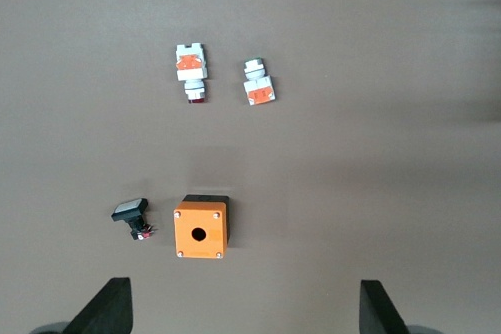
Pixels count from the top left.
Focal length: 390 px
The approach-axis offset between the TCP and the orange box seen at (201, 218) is 39.6 cm.
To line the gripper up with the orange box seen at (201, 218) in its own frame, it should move 9.0 cm to the left and 6.5 cm down.
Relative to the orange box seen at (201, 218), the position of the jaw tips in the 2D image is lower.
